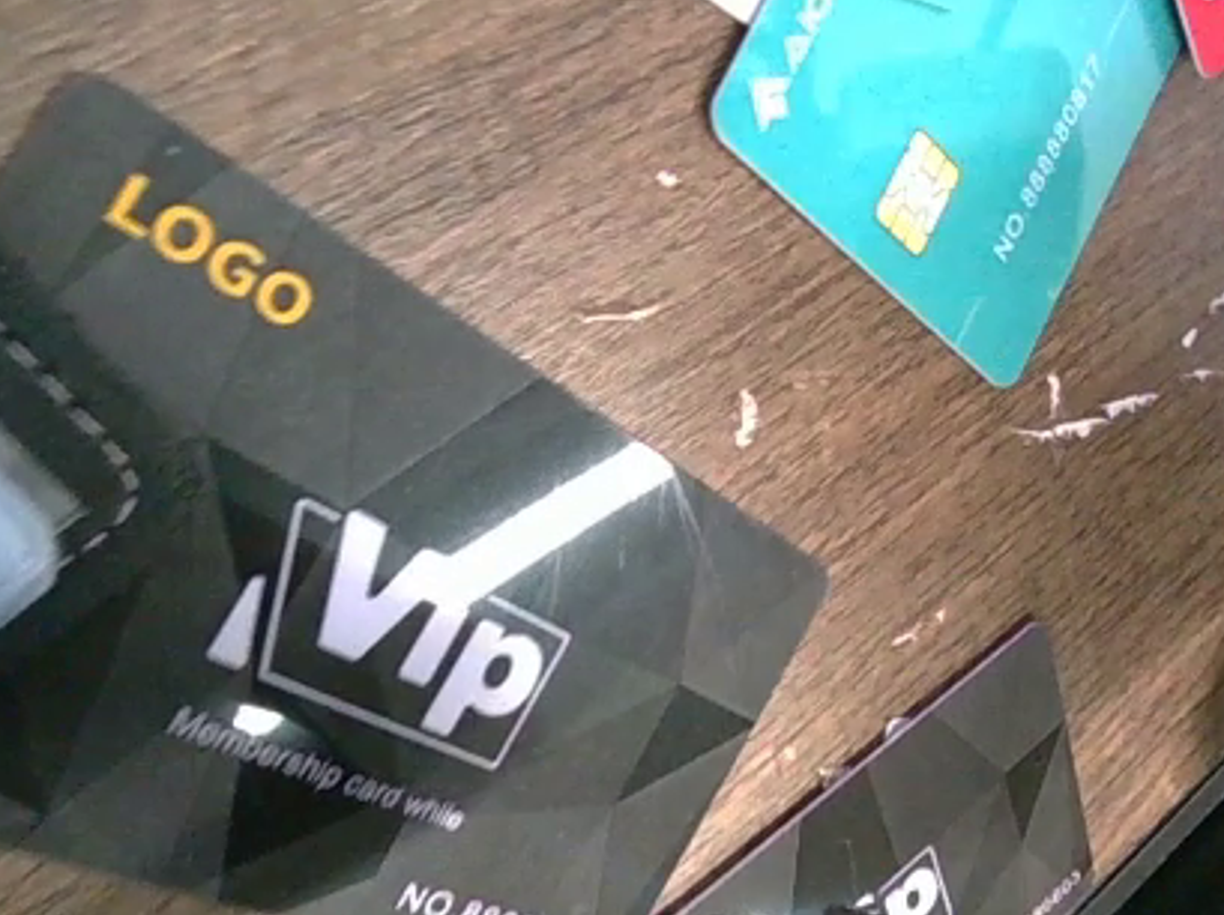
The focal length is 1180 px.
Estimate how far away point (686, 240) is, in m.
0.112
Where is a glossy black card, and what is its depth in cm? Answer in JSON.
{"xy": [444, 668], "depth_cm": 10.7}
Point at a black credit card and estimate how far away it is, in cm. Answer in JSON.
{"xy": [950, 832], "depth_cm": 15.9}
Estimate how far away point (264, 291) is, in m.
0.090
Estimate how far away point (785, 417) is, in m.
0.125
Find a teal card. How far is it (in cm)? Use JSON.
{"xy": [956, 145], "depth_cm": 12.8}
